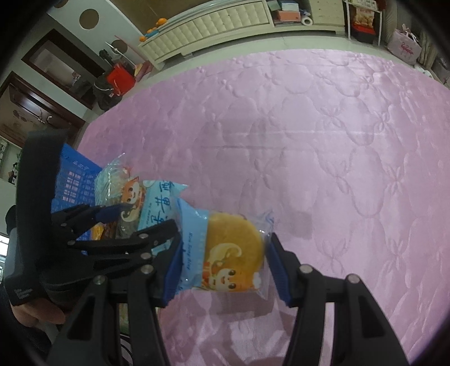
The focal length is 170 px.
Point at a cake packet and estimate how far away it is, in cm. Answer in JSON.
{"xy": [225, 253], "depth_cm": 10.1}
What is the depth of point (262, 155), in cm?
15.2
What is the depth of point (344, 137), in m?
0.125
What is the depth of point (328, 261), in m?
0.106
